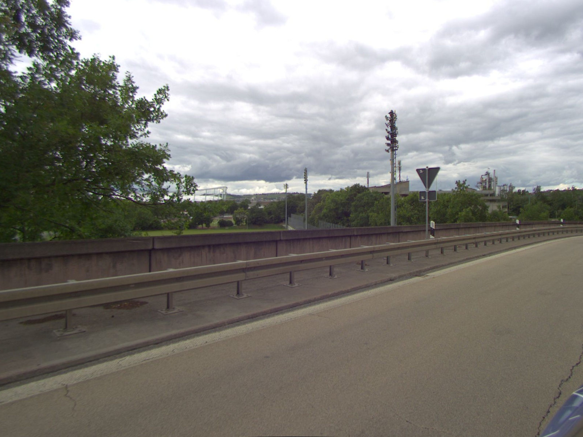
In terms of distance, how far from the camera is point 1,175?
509 centimetres

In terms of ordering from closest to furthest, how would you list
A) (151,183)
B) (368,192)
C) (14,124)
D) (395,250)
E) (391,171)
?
(14,124) < (151,183) < (395,250) < (391,171) < (368,192)

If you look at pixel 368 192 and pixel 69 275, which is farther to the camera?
pixel 368 192

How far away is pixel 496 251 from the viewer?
48.2 ft

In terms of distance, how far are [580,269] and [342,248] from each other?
7.19m

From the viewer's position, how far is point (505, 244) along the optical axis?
17278 millimetres

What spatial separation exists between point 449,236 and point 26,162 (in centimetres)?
1293

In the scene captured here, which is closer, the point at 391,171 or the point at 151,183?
the point at 151,183

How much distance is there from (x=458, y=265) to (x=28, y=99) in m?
10.8

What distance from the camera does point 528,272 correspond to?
9.51 meters

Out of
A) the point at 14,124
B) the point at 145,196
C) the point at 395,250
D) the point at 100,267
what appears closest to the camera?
the point at 14,124

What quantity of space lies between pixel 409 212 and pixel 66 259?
46.8 metres

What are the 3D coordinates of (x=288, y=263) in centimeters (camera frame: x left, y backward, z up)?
(6, -685, -81)

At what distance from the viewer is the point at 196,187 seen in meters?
8.22

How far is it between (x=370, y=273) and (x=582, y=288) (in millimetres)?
4291

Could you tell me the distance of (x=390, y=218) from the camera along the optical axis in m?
52.2

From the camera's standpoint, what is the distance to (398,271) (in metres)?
9.09

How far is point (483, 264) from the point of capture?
11.0 metres

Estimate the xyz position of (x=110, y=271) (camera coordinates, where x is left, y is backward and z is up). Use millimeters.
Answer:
(2872, -5776, -816)

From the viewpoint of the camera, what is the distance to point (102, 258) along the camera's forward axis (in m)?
5.70

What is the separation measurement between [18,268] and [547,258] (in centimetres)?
1492

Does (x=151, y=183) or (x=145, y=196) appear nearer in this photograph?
(x=151, y=183)

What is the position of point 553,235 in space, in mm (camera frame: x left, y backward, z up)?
(-18272, -25103, -1160)
